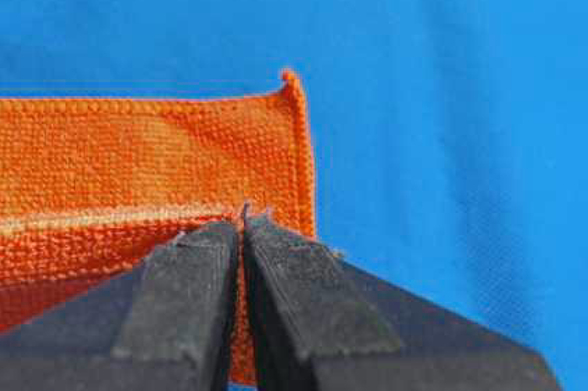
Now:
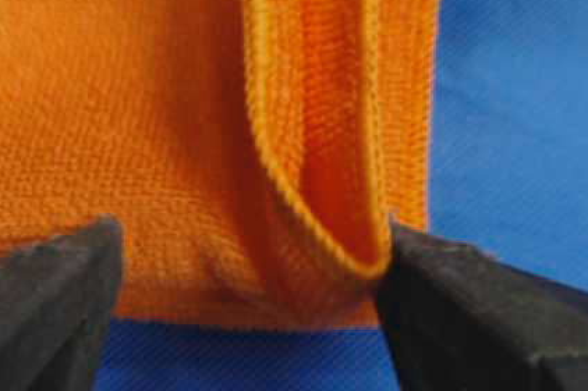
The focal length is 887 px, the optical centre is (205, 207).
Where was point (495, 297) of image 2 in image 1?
on the gripper
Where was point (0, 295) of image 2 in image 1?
on the gripper
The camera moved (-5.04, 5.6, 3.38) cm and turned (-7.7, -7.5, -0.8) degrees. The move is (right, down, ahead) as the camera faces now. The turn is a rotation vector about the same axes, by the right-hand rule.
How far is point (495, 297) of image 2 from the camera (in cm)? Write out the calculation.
In image 1: it moves with the camera, so can't triangulate
Depth by eye ≈ 10.6 cm
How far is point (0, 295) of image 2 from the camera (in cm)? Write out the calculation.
In image 1: it moves with the camera, so can't triangulate
Depth by eye ≈ 10.5 cm
